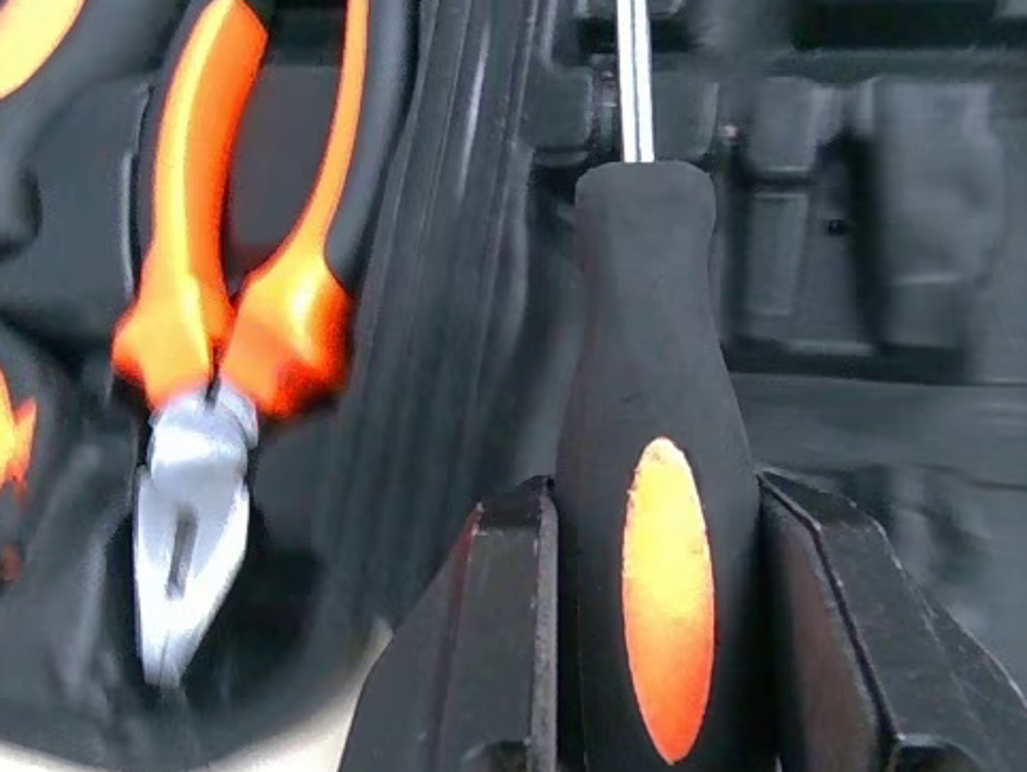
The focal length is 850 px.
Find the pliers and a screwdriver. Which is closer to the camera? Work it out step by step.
Pliers: pixel (216, 372), depth ≈ 13.1 cm
Screwdriver: pixel (665, 724), depth ≈ 7.4 cm
Depths: 7.4 < 13.1
Closer to the camera: screwdriver
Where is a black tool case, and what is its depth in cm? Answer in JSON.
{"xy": [983, 158], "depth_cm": 13.6}
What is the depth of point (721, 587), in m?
0.077
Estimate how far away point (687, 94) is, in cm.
13.9
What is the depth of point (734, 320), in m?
0.132
